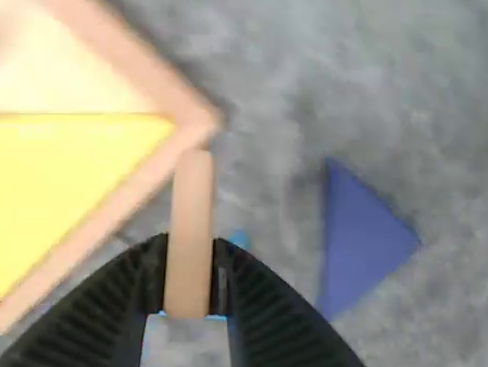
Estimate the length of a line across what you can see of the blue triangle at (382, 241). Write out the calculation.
Physical size ≈ 3.3 cm
Endpoints: (324, 238), (419, 244)
Size in the image = √((419 − 324)² + (244 − 238)²) = 95 px
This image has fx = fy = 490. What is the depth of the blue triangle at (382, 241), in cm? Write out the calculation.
Depth = focal length × physical size / size in the image = 490 × 3.3 / 95 = 17.0 cm
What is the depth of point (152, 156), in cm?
15.6
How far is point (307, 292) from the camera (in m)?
0.19
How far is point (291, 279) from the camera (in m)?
0.19
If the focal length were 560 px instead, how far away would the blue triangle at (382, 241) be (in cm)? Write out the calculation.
Depth = focal length × physical size / size in the image = 560 × 3.3 / 95 = 19.5 cm
